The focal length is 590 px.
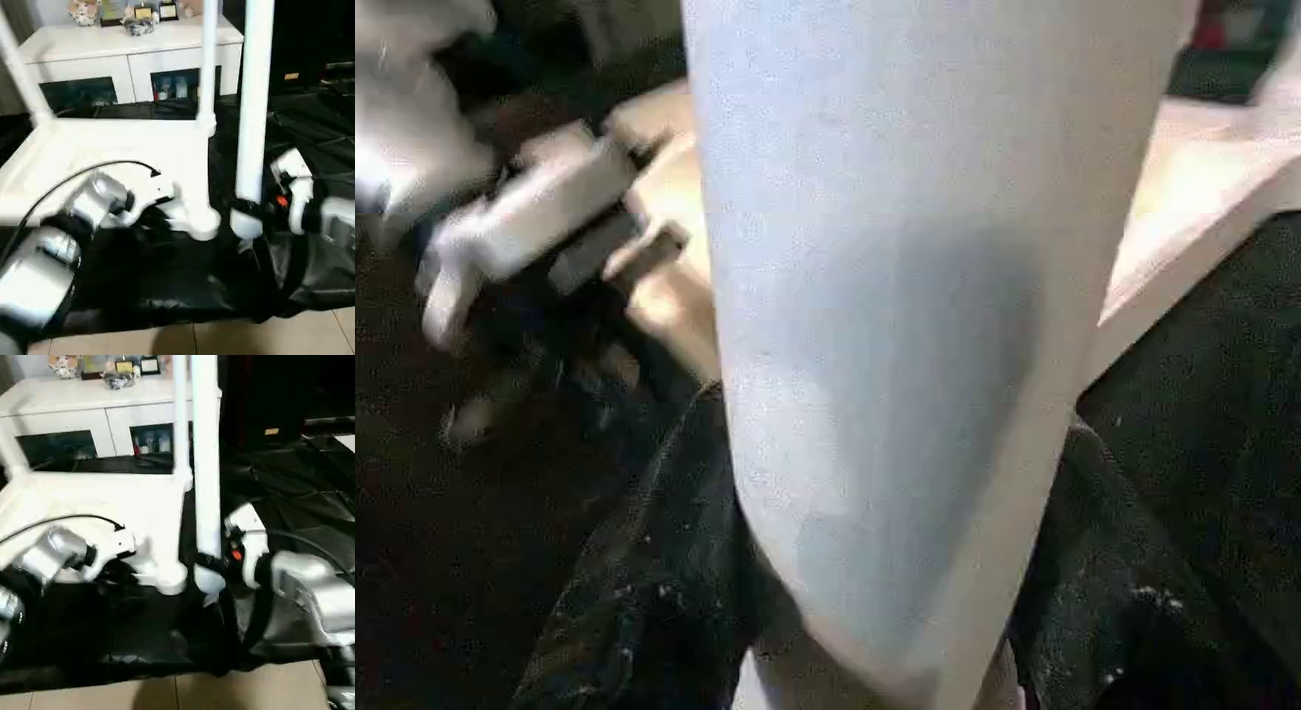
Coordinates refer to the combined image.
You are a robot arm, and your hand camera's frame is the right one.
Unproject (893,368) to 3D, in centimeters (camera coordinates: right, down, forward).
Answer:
(0.6, 0.1, 5.5)

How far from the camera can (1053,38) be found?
0.044 metres

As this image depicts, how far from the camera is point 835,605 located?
0.071 meters

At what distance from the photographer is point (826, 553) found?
0.223 feet

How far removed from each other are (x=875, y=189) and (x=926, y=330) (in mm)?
14

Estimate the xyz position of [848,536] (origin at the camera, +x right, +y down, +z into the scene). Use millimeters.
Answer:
(2, 20, 66)

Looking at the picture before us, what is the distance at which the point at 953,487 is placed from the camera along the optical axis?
0.203ft

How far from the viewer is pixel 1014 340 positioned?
56mm

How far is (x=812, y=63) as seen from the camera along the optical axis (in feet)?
0.150

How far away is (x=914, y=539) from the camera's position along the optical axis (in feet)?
0.213

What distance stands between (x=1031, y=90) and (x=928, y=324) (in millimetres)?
21

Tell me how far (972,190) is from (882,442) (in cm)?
2.5

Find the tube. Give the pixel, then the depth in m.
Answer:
(917, 297), 0.052 m

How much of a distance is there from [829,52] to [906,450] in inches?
1.44

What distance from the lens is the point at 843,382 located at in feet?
0.188
